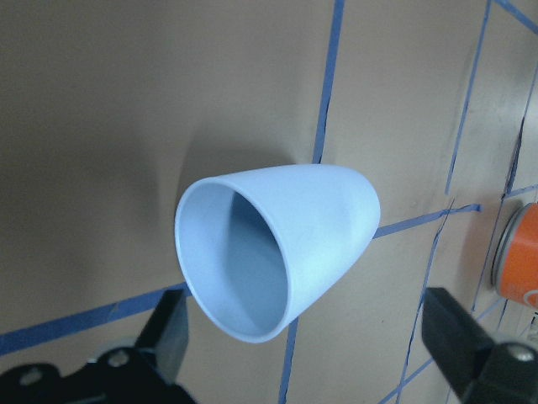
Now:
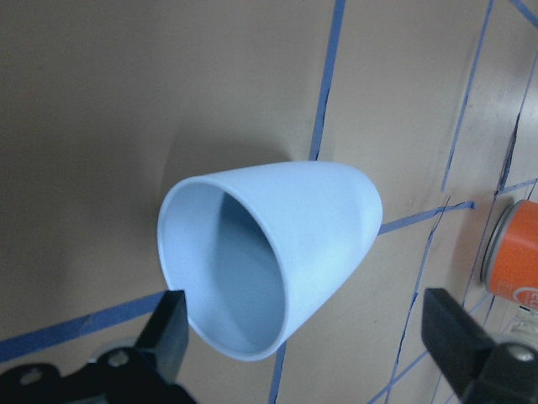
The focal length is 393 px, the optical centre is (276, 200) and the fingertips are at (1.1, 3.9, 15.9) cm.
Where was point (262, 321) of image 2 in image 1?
[269, 306]
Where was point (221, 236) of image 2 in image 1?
[232, 233]
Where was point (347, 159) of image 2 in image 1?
[349, 163]
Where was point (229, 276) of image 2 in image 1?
[239, 268]
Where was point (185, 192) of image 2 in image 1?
[199, 192]
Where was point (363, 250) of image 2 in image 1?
[362, 245]
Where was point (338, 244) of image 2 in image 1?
[337, 238]
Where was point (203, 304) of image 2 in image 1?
[215, 293]
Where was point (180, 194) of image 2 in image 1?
[194, 193]
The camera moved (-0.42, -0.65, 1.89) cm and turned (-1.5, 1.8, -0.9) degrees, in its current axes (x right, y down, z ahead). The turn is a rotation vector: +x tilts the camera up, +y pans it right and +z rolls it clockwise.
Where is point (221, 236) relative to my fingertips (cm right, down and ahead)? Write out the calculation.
Match in image 1: (232, 233)
Lens distortion: small
With the camera's turn undone = (232, 233) rotated by (1.5, -1.8, 0.9) degrees = (219, 222)
Disparity in y = 222 - 236 = -14 px
Pixels from centre = 222 - 200 = 22 px
Depth = (focal length * move down - pixels from centre * move ahead) / disparity = (393 * (-0.65) - 22 * 1.89) / (-14) = (-255.45 - 41.58) / (-14) = -297.03 / (-14) = 21.2 cm
Right of the camera = (x - centre x) * depth / focal length = (221 - 276) * 21.2 / 393 = -3.0 cm
Down from the camera = (y - centre y) * depth / focal length = (236 - 200) * 21.2 / 393 = 1.9 cm
Offset = (right, down, depth) - fingertips = (-3.0, 1.9, 21.2) - (1.1, 3.9, 15.9) = (-4.1, -2.0, 5.3) cm
Is that point where the fingertips would close? no
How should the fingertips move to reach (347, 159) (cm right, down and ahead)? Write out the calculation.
Match in image 1: (349, 163)
Lens distortion: small
With the camera's turn undone = (349, 163) rotated by (1.5, -1.8, 0.9) degrees = (337, 154)
Disparity in x = 337 - 347 = -10 px
Pixels from centre = 337 - 276 = 61 px
Depth = (focal length * move right - pixels from centre * move ahead) / disparity = (393 * (-0.42) - 61 * 1.89) / (-10) = (-165.06 - 115.29) / (-10) = -280.35 / (-10) = 28.0 cm
Right of the camera = (x - centre x) * depth / focal length = (347 - 276) * 28.0 / 393 = 5.1 cm
Down from the camera = (y - centre y) * depth / focal length = (159 - 200) * 28.0 / 393 = -2.9 cm
Offset = (right, down, depth) - fingertips = (5.1, -2.9, 28.0) - (1.1, 3.9, 15.9) = (4.0, -6.8, 12.1) cm
Is that point where the fingertips would close? no
